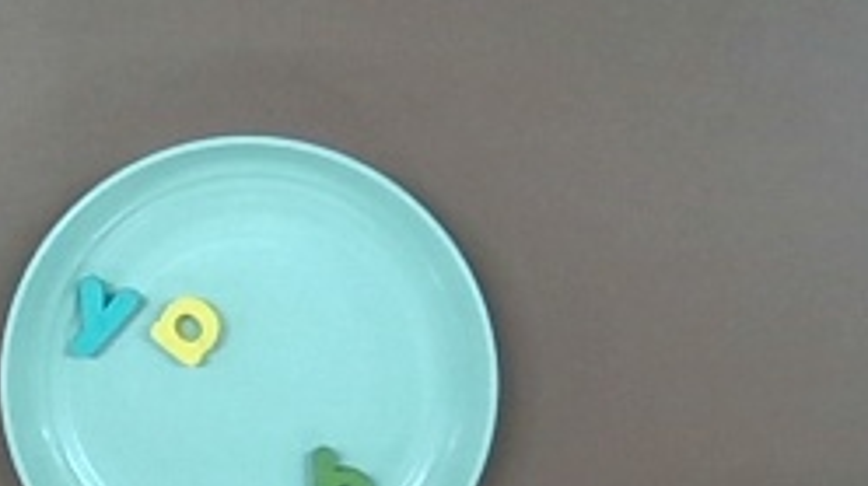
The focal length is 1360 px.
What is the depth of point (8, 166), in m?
0.55
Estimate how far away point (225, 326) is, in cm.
55.7
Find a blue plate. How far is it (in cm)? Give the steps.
Pixel: (253, 459)
Opposite edges: (1, 382), (498, 382)
Apparent size = 498 - 1 = 497 px
Actual size ≈ 19.9 cm
Depth = focal length * actual size / apparent size = 1360 * 19.9 / 497 = 54.5 cm
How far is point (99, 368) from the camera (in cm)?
56.0
